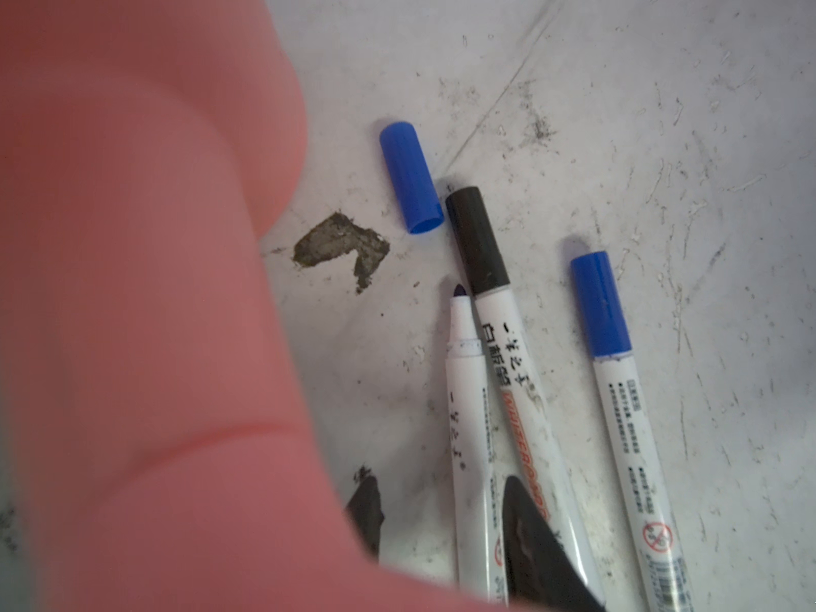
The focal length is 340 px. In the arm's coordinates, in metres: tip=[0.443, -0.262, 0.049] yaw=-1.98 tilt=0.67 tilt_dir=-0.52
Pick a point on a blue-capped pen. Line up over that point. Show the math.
Blue-capped pen: at (624, 424)
Going straight down, the gripper lands at: (436, 475)
Gap right in the image ≈ 0.062 m
Gap up in the image ≈ 0.016 m
Image right, in the arm's axes = (cos(yaw), sin(yaw)) = (cos(-1.98), sin(-1.98)) = (-0.398, -0.917)
Image up, in the arm's axes = (-sin(yaw), cos(yaw)) = (0.917, -0.398)
Move = gap right * image right + gap up * image up = 0.062 * (-0.398, -0.917) + 0.016 * (0.917, -0.398) = (-0.010, -0.063) m
New position = tip + move = (0.443, -0.262) + (-0.010, -0.063) = (0.433, -0.325) m
Length of the move = sqrt((-0.010)^2 + (-0.063)^2) = 0.064 m
Lined up before the move (within 0.02 m)? 0.064 >= 0.02, so no
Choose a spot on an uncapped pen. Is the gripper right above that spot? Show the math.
Uncapped pen: at (465, 403)
Going straight down, the gripper lands at: (436, 475)
Gap right in the image ≈ 0.009 m
Gap up in the image ≈ 0.022 m
Image right, in the arm's axes = (cos(yaw), sin(yaw)) = (cos(-1.98), sin(-1.98)) = (-0.398, -0.917)
Image up, in the arm's axes = (-sin(yaw), cos(yaw)) = (0.917, -0.398)
Move = gap right * image right + gap up * image up = 0.009 * (-0.398, -0.917) + 0.022 * (0.917, -0.398) = (0.017, -0.017) m
New position = tip + move = (0.443, -0.262) + (0.017, -0.017) = (0.460, -0.279) m
Length of the move = sqrt(0.017^2 + (-0.017)^2) = 0.024 m
Lined up (within 0.02 m)? 0.024 >= 0.02, so no
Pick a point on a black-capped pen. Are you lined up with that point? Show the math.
Black-capped pen: at (514, 371)
Going straight down, the gripper lands at: (436, 475)
Gap right in the image ≈ 0.024 m
Gap up in the image ≈ 0.032 m
Image right, in the arm's axes = (cos(yaw), sin(yaw)) = (cos(-1.98), sin(-1.98)) = (-0.398, -0.917)
Image up, in the arm's axes = (-sin(yaw), cos(yaw)) = (0.917, -0.398)
Move = gap right * image right + gap up * image up = 0.024 * (-0.398, -0.917) + 0.032 * (0.917, -0.398) = (0.020, -0.035) m
New position = tip + move = (0.443, -0.262) + (0.020, -0.035) = (0.463, -0.297) m
Length of the move = sqrt(0.020^2 + (-0.035)^2) = 0.040 m
Lined up (within 0.02 m)? 0.040 >= 0.02, so no
